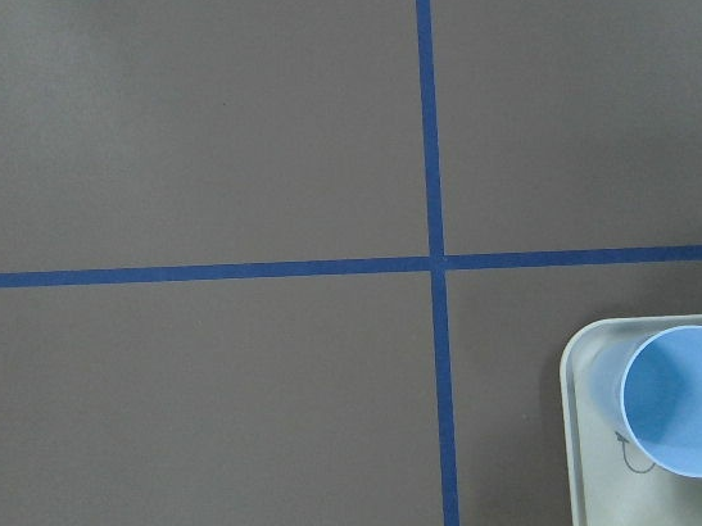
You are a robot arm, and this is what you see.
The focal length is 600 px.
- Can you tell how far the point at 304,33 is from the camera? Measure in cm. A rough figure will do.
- 42 centimetres
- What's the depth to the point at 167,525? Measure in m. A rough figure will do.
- 0.39 metres
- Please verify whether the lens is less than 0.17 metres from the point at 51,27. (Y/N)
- N
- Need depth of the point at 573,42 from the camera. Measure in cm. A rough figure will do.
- 41 centimetres
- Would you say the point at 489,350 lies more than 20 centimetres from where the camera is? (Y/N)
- Y
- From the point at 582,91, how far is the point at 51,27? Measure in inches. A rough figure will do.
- 15 inches
